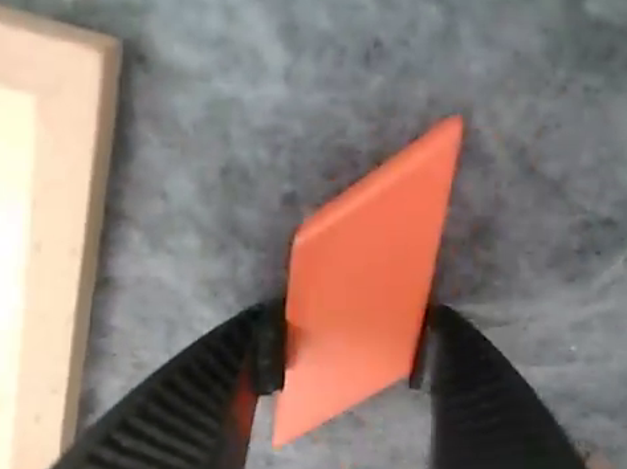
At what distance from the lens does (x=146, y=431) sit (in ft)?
0.297

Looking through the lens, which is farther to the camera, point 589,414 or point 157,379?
point 589,414

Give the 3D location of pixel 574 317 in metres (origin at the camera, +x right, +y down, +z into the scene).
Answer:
(0.054, 0.017, 0.125)

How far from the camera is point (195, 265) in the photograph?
0.126 meters

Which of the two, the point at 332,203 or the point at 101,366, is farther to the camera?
the point at 101,366

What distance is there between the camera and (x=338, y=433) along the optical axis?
0.144 m

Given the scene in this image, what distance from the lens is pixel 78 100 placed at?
0.340ft

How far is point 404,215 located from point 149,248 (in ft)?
0.175

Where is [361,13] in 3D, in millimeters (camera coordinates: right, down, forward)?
(8, -38, 102)

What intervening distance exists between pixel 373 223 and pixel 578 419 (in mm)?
72

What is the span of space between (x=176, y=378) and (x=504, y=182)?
69 mm

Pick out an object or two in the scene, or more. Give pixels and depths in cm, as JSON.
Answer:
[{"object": "bench", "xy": [564, 65], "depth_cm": 10.3}, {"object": "wooden tray", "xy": [68, 264], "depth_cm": 11.6}, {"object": "orange parallelogram", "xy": [363, 289], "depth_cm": 11.5}]

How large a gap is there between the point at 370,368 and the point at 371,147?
0.045m

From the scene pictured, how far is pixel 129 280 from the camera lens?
0.128 meters

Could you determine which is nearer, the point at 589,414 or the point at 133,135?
the point at 133,135

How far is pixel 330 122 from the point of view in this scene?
4.36 inches

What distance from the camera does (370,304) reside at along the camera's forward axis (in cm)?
11.7

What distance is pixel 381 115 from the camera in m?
0.109
